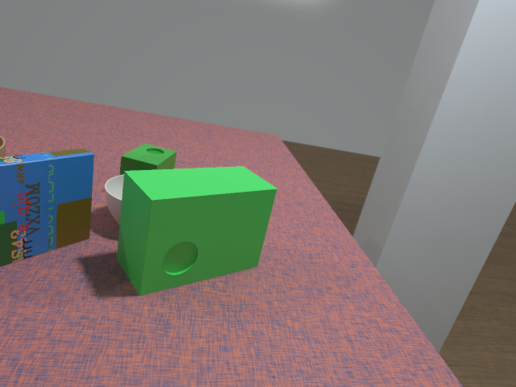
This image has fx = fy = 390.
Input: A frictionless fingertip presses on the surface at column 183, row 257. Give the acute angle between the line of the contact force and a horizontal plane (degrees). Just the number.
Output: 0
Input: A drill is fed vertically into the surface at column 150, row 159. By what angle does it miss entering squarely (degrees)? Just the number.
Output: 2
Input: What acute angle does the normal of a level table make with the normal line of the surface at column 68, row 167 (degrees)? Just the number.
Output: 90
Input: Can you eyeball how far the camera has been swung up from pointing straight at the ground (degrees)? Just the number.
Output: 68
